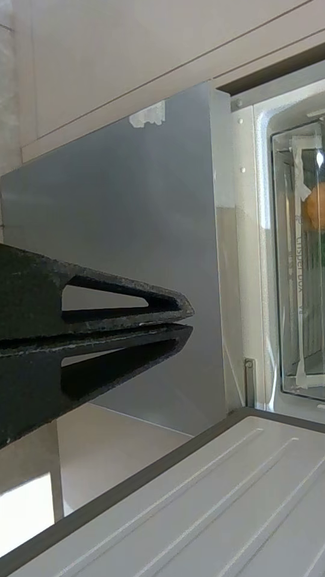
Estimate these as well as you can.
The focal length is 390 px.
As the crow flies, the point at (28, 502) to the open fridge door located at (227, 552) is 44 inches.
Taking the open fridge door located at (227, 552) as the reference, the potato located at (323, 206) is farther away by 13 inches.
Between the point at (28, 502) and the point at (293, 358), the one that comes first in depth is the point at (293, 358).
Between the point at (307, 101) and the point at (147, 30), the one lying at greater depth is the point at (147, 30).
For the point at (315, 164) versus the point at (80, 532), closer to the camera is the point at (80, 532).
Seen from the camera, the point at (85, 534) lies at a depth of 15 inches.
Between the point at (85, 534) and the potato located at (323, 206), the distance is 24 inches.
